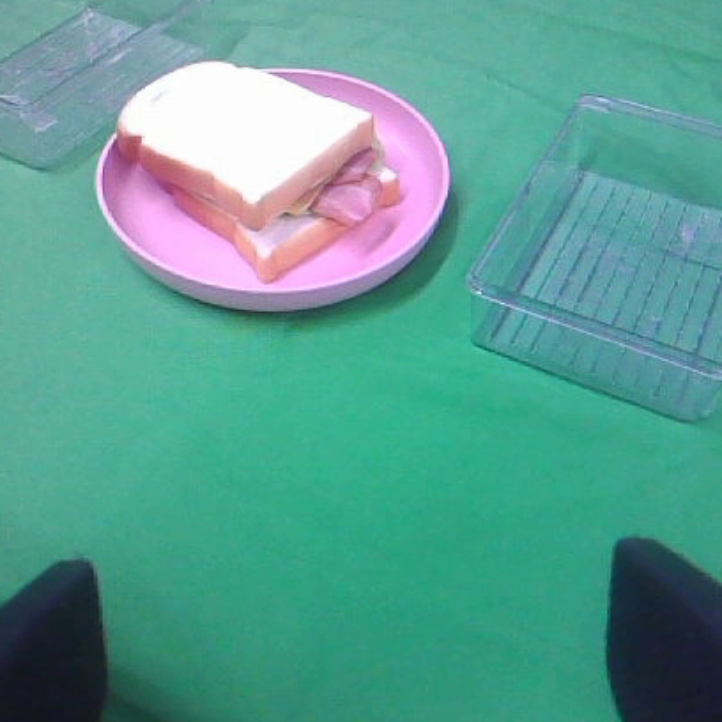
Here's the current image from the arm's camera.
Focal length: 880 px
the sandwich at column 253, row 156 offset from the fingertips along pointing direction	40 centimetres
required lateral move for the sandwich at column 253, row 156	left
